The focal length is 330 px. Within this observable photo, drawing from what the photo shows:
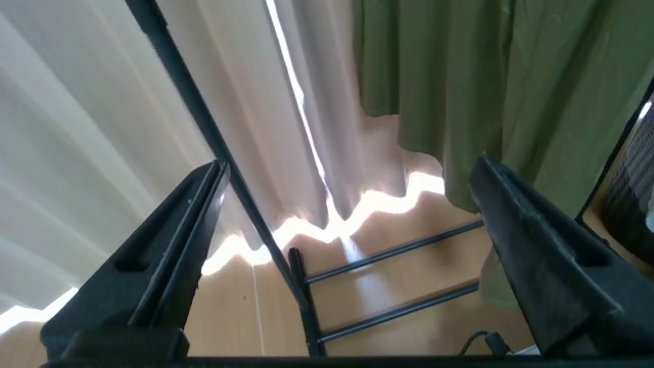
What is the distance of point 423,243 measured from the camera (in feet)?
3.015

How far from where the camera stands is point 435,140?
1.860 feet

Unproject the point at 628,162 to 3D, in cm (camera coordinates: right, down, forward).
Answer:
(73.3, -5.0, 78.6)

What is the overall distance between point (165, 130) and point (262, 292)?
1.685ft

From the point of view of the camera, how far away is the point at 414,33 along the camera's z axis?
44.8 centimetres

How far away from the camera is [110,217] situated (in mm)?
742

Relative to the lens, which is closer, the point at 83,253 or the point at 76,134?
the point at 76,134

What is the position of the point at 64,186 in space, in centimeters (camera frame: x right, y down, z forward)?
(-51.7, 0.7, 66.2)

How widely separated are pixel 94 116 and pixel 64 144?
82 millimetres

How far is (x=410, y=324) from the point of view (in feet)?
2.611

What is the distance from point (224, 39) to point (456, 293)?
759 millimetres

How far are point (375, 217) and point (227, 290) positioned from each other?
480 millimetres

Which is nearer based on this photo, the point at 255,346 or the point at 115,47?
the point at 115,47

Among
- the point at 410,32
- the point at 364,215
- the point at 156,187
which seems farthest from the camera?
the point at 364,215

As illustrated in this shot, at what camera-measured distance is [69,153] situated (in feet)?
2.003

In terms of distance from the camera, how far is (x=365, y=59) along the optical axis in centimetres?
54.5

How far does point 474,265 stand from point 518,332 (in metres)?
0.177

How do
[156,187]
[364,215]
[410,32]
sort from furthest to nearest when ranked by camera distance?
[364,215], [156,187], [410,32]

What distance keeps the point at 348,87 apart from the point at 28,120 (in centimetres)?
57.0

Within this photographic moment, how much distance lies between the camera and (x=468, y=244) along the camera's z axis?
2.938ft

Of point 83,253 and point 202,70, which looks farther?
point 83,253

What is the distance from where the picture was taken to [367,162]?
0.901 m

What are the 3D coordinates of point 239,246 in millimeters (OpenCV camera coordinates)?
(-252, 192, 1008)
